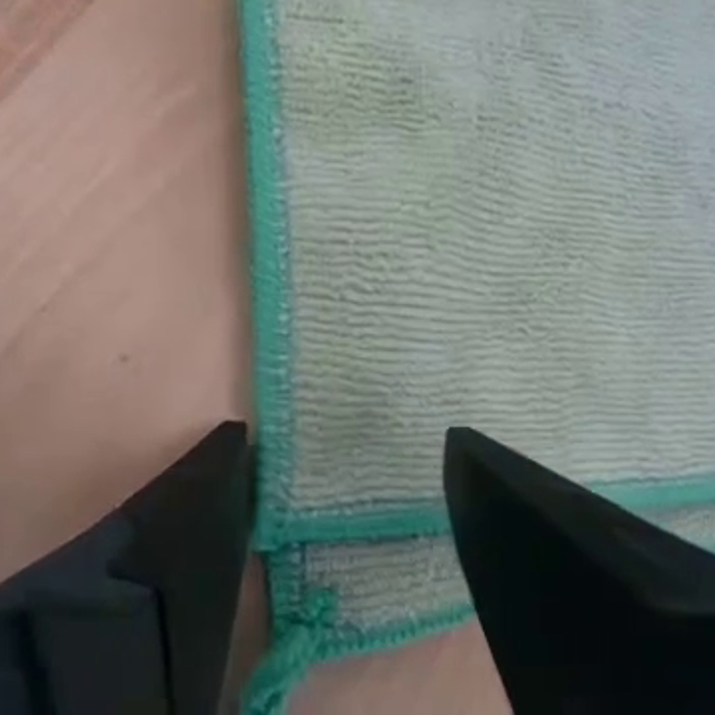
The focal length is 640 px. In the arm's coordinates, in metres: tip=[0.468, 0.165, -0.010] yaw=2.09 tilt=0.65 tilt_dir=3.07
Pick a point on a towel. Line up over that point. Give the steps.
Towel: pixel (580, 185)
Where the gripper would land: (325, 465)
Offset right in the image ≈ 0.068 m
Offset up in the image ≈ 0.064 m
Image right, in the arm's axes = (cos(yaw), sin(yaw)) = (cos(2.09), sin(2.09)) = (-0.496, 0.868)
Image up, in the arm's axes = (-sin(yaw), cos(yaw)) = (-0.868, -0.496)
Move = offset right × image right + offset up × image up = 0.068 × (-0.496, 0.868) + 0.064 × (-0.868, -0.496) = (-0.089, 0.027) m
Goal = tip + move = (0.468, 0.165) + (-0.089, 0.027) = (0.379, 0.192) m
Distance to move = √((-0.089)² + 0.027²) = 0.093 m
Already lined up (within 0.02 m)? 0.093 ≥ 0.02, so no
